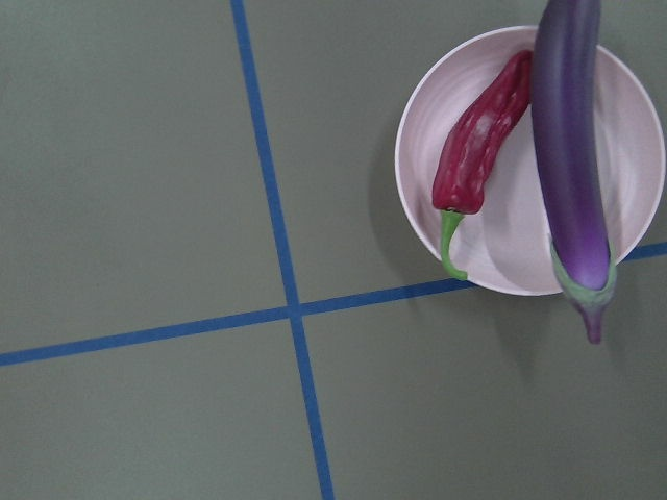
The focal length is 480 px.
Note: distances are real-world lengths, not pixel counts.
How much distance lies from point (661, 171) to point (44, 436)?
0.522m

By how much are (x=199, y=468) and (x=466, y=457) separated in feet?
0.695

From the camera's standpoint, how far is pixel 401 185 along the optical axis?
348 millimetres

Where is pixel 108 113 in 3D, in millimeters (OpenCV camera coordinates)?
(-177, -110, 382)

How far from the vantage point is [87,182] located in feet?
1.256

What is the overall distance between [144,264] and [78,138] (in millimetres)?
113

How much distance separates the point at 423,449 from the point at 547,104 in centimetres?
27.5

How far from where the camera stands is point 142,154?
382 mm

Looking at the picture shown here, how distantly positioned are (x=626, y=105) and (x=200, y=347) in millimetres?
379

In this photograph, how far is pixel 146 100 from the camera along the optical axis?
1.250 feet

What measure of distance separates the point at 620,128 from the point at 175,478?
442mm

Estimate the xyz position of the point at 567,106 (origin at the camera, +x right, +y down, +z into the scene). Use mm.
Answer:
(162, -101, 335)

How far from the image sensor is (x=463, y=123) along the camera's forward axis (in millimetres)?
357

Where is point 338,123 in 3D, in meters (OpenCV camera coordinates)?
(0.004, -0.101, 0.379)

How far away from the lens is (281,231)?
381 mm

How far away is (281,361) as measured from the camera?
0.383 meters

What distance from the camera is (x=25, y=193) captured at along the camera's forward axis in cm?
38.4

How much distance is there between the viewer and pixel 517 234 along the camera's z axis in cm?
36.9
